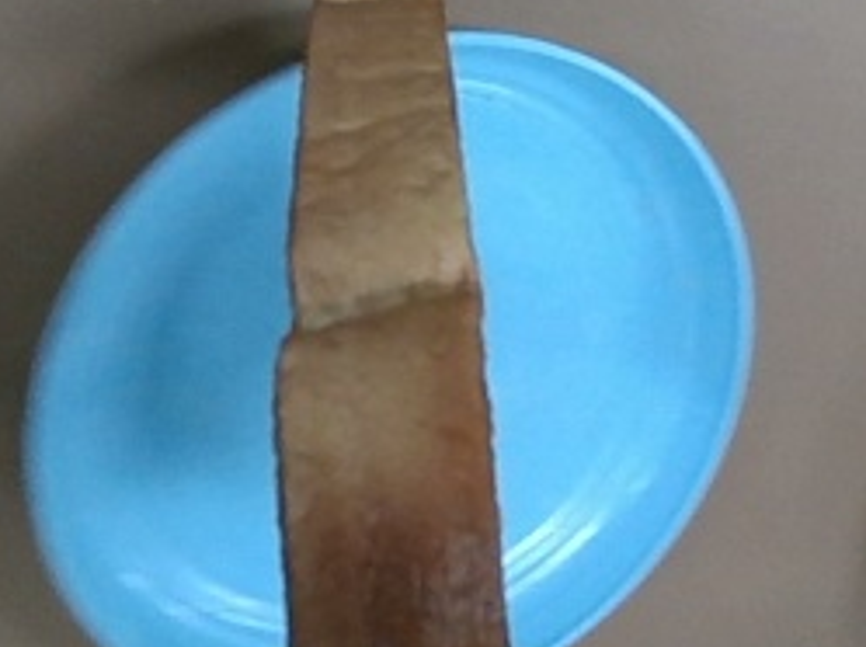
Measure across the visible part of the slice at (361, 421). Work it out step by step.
Actual size ≈ 1.8 cm
Opposite edges: (274, 426), (490, 414)
Size in pixels = sqrt((490 - 274)^2 + (426 - 414)^2) = 216 px
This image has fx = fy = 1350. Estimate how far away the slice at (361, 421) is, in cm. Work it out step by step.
Distance from the camera = focal length * actual size / size in pixels = 1350 * 1.8 / 216 = 11.2 cm
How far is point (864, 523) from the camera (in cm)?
48.2
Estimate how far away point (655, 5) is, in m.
0.381
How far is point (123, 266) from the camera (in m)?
0.320
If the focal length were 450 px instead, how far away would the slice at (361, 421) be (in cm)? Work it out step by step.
Distance from the camera = focal length * actual size / size in pixels = 450 * 1.8 / 216 = 3.8 cm
